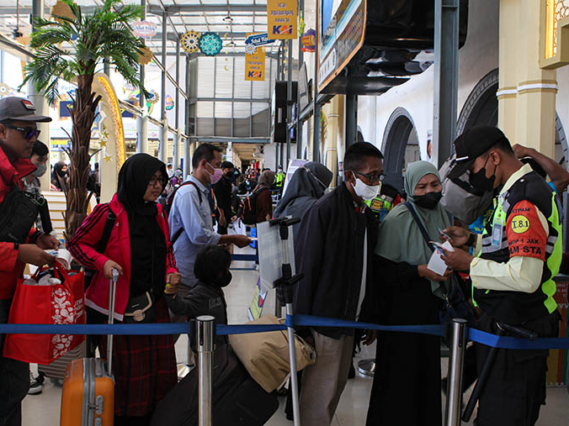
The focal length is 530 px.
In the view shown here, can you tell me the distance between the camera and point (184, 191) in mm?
3824

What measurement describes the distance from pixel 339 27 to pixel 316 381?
5345mm

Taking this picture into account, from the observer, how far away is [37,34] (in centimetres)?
565

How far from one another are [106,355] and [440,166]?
3.11 metres

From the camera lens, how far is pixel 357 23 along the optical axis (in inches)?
221

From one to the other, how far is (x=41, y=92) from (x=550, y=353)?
9.21 meters

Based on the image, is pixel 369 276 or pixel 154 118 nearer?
pixel 369 276

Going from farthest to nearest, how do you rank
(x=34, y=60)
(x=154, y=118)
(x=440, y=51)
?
(x=154, y=118)
(x=34, y=60)
(x=440, y=51)

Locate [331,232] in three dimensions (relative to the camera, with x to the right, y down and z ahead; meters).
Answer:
(0.23, 0.10, 2.72)

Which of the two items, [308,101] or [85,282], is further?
[308,101]

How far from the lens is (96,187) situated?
41.9 ft

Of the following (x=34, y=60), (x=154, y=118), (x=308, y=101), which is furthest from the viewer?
(x=154, y=118)

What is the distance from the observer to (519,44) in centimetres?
484

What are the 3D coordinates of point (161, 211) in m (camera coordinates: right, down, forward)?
(-0.70, -0.01, 3.00)

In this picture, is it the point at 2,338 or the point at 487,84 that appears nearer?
the point at 2,338

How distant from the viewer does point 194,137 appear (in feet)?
113

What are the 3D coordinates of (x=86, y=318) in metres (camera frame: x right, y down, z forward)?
(-1.08, 0.58, 2.87)

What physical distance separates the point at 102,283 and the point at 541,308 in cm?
210

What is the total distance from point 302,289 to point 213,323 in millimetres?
550

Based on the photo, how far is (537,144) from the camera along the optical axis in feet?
15.0

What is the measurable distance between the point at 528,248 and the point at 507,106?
3.30m

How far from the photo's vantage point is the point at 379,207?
10.3ft

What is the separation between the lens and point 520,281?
6.90ft
